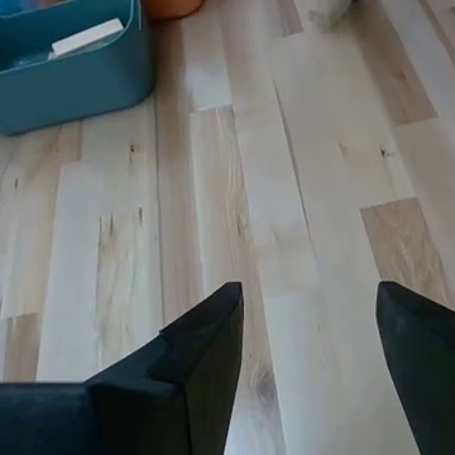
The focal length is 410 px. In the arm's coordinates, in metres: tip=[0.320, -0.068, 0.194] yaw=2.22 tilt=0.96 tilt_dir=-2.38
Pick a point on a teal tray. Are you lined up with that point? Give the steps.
Teal tray: at (19, 92)
Going straight down, the gripper lands at: (335, 424)
Offset right in the image ~ -0.259 m
Offset up in the image ~ 0.267 m
Image right, in the arm's axes = (cos(yaw), sin(yaw)) = (cos(2.22), sin(2.22)) = (-0.605, 0.797)
Image up, in the arm's axes = (-sin(yaw), cos(yaw)) = (-0.797, -0.605)
Move = offset right * image right + offset up * image up = -0.259 * (-0.605, 0.797) + 0.267 * (-0.797, -0.605) = (-0.056, -0.368) m
Target = tip + move = (0.320, -0.068) + (-0.056, -0.368) = (0.264, -0.436) m
Length of the move = sqrt((-0.056)**2 + (-0.368)**2) = 0.372 m
Lined up (within 0.02 m)? 0.372 >= 0.02, so no
